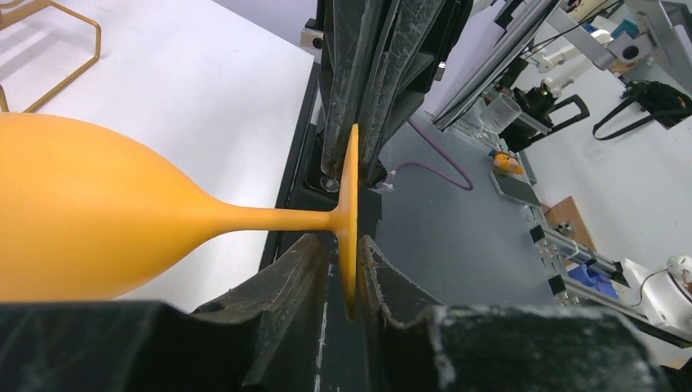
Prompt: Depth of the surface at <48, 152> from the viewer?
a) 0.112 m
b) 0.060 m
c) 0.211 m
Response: a

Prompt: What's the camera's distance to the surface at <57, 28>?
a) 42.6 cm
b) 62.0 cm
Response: a

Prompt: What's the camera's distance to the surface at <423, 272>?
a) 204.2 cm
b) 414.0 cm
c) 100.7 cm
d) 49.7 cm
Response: d

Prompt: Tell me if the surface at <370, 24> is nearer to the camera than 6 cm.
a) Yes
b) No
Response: b

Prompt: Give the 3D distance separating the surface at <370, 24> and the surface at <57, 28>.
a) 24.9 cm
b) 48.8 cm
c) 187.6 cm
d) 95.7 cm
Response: b

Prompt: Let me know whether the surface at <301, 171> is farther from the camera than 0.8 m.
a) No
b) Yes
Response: a

